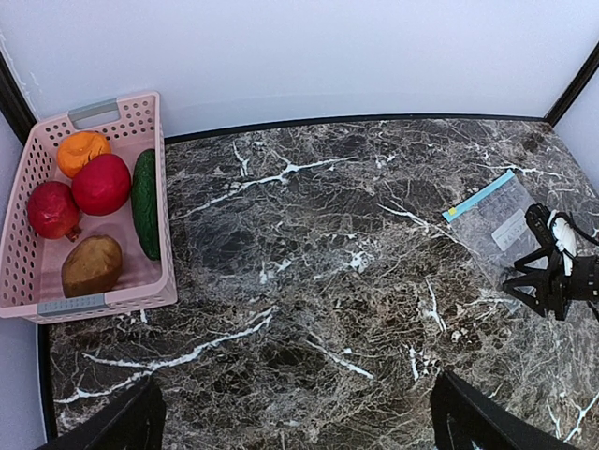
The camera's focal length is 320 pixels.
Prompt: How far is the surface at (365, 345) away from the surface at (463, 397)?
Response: About 11.1 in.

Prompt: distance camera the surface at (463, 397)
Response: About 2.8 in.

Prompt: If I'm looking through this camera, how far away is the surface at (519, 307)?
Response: About 14.7 in.

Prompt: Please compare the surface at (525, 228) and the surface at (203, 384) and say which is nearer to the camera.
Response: The surface at (203, 384).

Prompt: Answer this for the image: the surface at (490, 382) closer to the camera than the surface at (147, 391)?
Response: No.

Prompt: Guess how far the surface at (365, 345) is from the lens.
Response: About 13.3 in.

